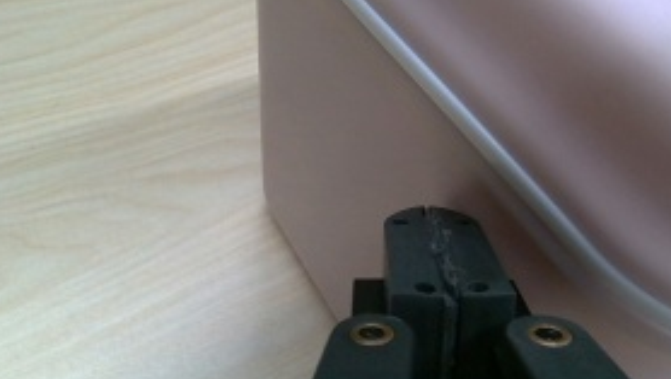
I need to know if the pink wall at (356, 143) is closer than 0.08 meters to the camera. No.
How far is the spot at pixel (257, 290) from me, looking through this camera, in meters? About 0.204 meters.
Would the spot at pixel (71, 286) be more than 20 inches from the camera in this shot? No.
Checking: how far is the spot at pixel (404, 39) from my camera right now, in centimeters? About 9.6 centimeters.
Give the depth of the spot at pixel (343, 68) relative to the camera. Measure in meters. About 0.128 meters.
